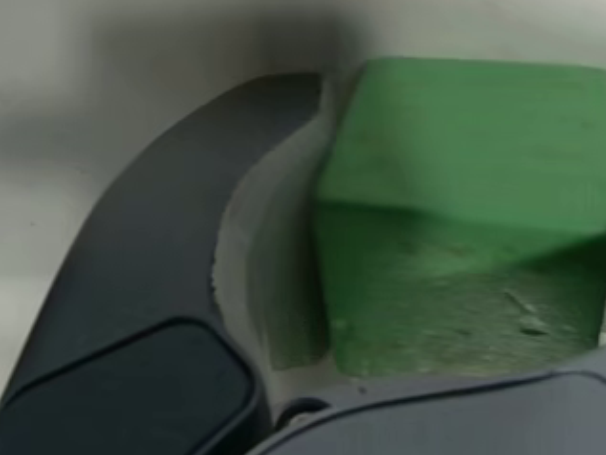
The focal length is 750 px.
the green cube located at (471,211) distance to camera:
101 mm
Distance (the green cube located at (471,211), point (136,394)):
51 mm
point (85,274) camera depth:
84 mm
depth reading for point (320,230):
107 mm
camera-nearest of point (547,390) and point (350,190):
Point (547,390)
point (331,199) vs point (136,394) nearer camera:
Point (136,394)
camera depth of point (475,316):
110 mm
